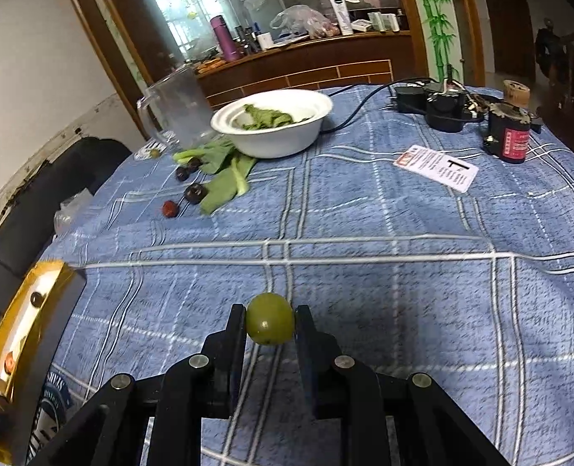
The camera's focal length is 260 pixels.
1. What distance is pixel <88, 357> from the camera at in metres?
The camera is 0.171 metres from pixel <88, 357>.
2. Q: distance between pixel <360, 253> and pixel <363, 88> in metres?
approx 0.391 metres
3. From where the camera is, is pixel <303, 266> the more distant one compared to pixel <377, 91>? True or false?
False
4. Pixel <360, 253> closer than pixel <363, 88>? True or false?
True
5. What is the direct line distance between pixel <303, 266> and pixel <88, 357> in metres?
I get 0.223 metres.
